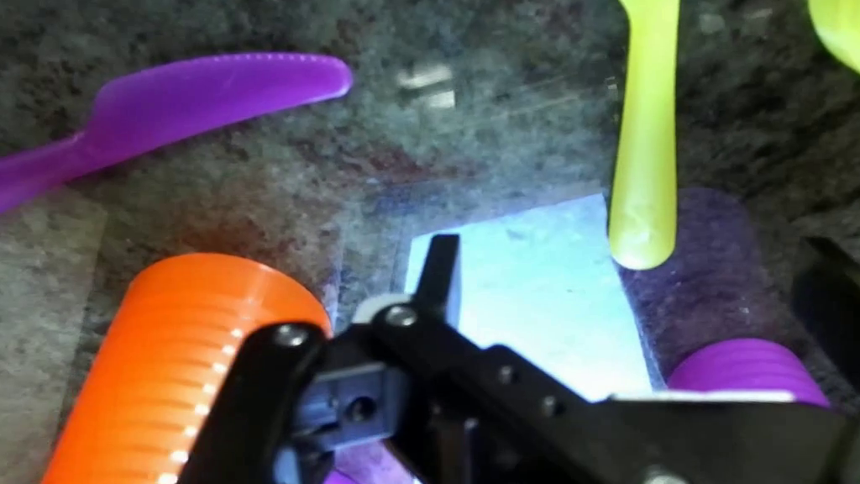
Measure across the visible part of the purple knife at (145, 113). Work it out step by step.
Physical size: about 2.3 cm
Endpoints: (131, 74), (157, 147)
Size in the image = sqrt((157 - 131)^2 + (147 - 74)^2) = 77 px
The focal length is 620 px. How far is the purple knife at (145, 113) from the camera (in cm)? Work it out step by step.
Depth = focal length * physical size / size in the image = 620 * 2.3 / 77 = 18.5 cm
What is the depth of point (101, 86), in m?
0.179
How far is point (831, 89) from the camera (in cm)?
18.3
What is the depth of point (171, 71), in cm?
17.4
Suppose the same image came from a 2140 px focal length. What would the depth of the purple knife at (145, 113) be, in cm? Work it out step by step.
Depth = focal length * physical size / size in the image = 2140 * 2.3 / 77 = 63.9 cm
